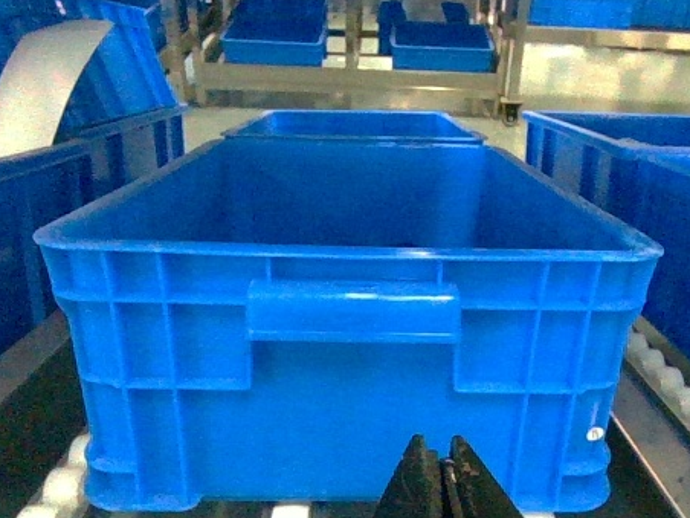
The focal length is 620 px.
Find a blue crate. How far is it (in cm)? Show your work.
Pixel: (370, 295)
Edge pixels: (70, 324), (629, 324)
Size in pixels = 629 − 70 = 559 px
Actual size ≈ 29.1 cm
Distance from the camera = focal length × actual size / size in pixels = 620 × 29.1 / 559 = 32.3 cm
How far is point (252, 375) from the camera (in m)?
0.324
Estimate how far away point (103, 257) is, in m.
0.292
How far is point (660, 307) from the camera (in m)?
0.628
